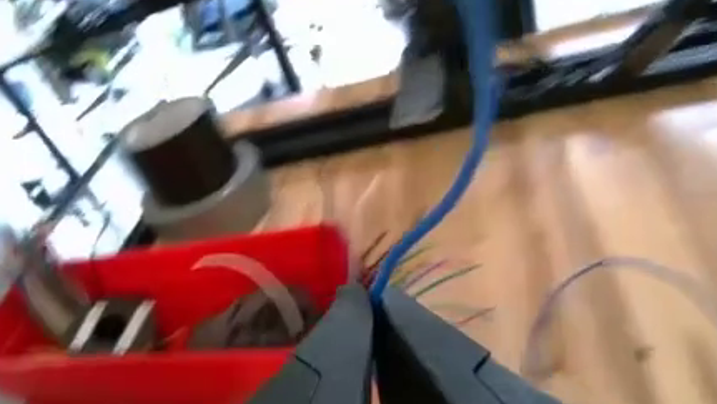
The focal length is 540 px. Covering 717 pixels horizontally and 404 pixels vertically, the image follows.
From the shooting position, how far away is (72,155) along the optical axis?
9.879 ft

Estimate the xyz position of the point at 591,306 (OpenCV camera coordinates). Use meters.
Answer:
(0.152, 0.069, 0.363)

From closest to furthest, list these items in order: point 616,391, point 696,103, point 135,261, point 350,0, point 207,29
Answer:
point 616,391 → point 135,261 → point 696,103 → point 207,29 → point 350,0

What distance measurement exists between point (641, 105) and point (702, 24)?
0.378 ft

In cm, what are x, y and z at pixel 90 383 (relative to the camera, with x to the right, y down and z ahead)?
(-17.7, 12.0, 33.6)

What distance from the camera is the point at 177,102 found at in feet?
1.821

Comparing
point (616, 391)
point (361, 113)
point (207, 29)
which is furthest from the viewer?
point (207, 29)

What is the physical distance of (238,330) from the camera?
35.1 centimetres

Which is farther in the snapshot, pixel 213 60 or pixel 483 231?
pixel 213 60

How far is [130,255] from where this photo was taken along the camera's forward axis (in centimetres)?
40.0

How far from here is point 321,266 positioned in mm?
357

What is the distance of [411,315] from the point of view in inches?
3.52

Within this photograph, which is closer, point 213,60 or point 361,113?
point 361,113

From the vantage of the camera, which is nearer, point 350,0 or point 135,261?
point 135,261

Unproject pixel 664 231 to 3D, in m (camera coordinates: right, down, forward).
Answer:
(0.214, 0.022, 0.395)

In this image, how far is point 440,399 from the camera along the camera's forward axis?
0.208 feet

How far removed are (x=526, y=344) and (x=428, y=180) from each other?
210mm

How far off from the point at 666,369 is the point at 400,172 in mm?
298

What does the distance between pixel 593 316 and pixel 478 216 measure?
134 millimetres

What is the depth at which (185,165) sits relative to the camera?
0.510 meters

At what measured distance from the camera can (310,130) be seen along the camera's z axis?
65.8 cm

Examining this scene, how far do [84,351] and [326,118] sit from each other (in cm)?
39.2

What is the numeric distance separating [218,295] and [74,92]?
10.793ft
